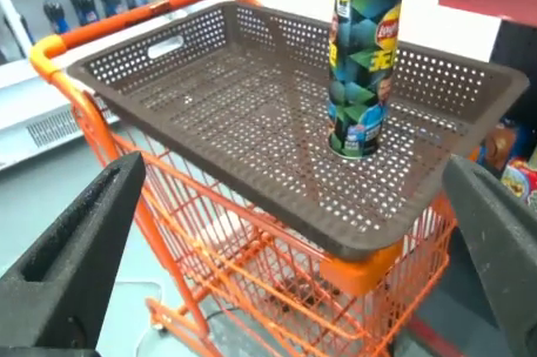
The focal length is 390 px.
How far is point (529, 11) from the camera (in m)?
0.546
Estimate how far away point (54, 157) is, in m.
1.798
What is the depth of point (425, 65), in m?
0.546
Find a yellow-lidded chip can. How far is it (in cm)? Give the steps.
Position in the image: (363, 34)
Endpoints: (329, 60), (392, 66)
Span in pixels = sqrt((392 - 329)**2 + (66 - 60)**2) = 63 px
Real span ~ 6.8 cm
Distance = focal length * real span / span in pixels = 390 * 6.8 / 63 = 42.1 cm
